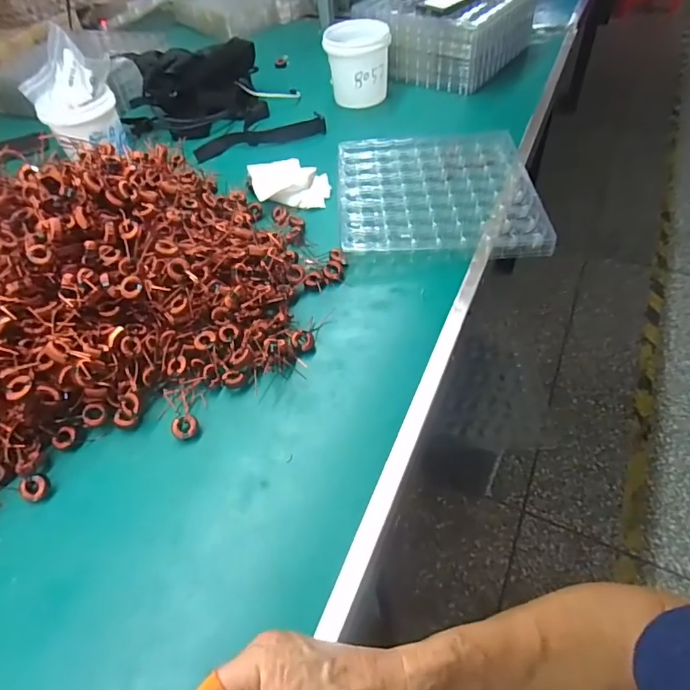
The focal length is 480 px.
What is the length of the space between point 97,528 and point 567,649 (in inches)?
16.34

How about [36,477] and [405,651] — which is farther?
[36,477]

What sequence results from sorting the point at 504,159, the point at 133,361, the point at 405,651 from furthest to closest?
the point at 504,159
the point at 133,361
the point at 405,651

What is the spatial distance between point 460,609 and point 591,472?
463mm

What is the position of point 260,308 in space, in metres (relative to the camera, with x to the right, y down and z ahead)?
(-0.104, -0.045, 0.589)

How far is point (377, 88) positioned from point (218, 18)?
59.7 cm

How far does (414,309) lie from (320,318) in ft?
0.39

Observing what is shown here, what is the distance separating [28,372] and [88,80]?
554 mm

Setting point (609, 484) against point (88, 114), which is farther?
point (609, 484)

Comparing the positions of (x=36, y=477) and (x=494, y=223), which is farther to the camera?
(x=494, y=223)

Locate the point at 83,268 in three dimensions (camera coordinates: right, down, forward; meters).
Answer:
(-0.294, -0.086, 0.540)

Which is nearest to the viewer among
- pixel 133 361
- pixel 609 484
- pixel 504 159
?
pixel 133 361

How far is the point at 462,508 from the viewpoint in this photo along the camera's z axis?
1126 millimetres

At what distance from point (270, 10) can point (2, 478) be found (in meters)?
1.29

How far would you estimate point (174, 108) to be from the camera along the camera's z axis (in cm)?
93.6

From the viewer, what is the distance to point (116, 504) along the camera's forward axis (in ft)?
1.56

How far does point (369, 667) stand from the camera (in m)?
0.29

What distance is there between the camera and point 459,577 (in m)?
1.05

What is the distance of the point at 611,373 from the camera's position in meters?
1.34

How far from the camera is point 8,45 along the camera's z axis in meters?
1.28

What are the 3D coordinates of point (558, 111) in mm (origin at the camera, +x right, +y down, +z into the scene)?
(964, -1057, 2175)

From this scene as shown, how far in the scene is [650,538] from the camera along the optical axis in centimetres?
107.4

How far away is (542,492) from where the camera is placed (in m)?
1.16
